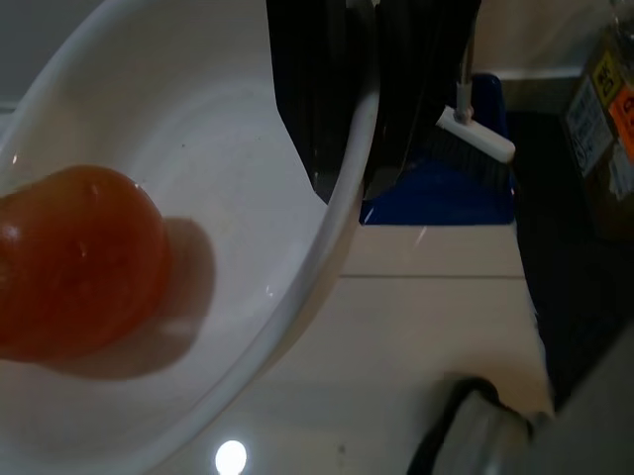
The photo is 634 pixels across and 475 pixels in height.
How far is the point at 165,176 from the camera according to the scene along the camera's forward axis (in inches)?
6.39

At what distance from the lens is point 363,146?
0.228 feet

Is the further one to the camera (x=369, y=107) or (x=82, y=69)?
(x=82, y=69)

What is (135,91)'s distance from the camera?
165mm

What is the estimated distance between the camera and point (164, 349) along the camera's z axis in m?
0.131

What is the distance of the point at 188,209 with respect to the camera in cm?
15.1

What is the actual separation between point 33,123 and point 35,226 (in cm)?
7.7

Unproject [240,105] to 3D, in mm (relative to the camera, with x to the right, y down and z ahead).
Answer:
(-29, -48, 152)

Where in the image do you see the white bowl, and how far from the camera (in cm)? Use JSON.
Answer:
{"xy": [179, 328], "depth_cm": 13.3}

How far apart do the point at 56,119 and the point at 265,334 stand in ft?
0.493

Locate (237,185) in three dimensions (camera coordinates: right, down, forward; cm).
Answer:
(-2.9, -1.7, 14.5)

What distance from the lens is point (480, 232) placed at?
2.535 feet

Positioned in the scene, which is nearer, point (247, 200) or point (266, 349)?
point (266, 349)

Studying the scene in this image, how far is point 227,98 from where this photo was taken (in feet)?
0.506

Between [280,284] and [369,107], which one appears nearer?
[369,107]

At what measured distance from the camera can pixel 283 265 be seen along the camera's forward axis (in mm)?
123

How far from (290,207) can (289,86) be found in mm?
62

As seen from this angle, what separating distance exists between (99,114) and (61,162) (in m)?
0.026
